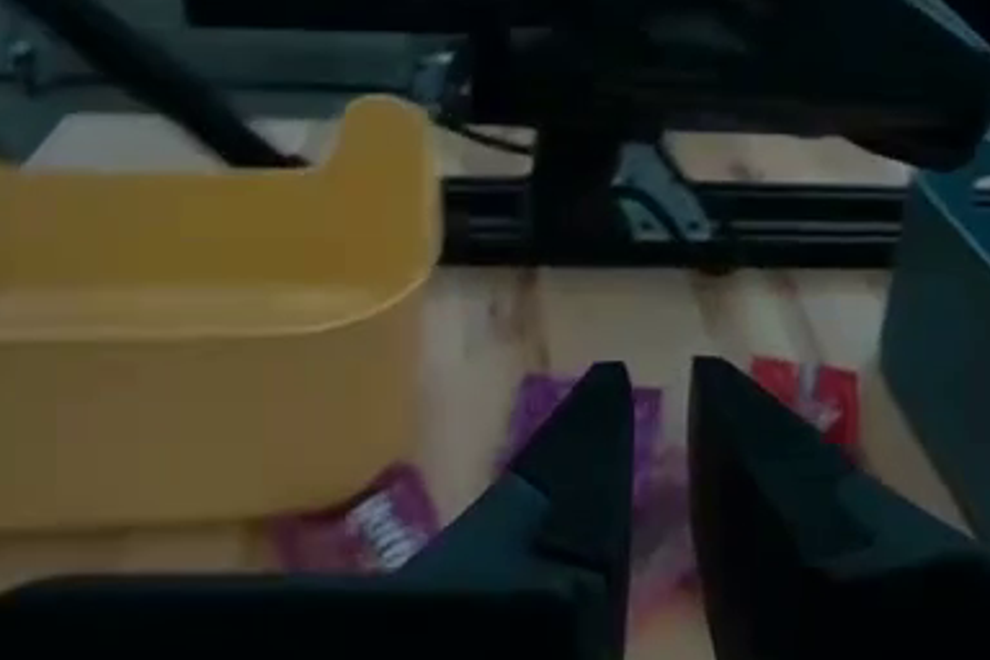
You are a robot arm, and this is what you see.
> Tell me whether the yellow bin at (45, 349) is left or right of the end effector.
left
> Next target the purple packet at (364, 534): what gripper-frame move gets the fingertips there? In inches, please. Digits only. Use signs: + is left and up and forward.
(3.5, -6.5, 6.8)
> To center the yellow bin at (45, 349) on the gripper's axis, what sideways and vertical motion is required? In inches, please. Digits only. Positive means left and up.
(6.7, -2.5)
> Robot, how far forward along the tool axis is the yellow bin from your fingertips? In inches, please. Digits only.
5.3
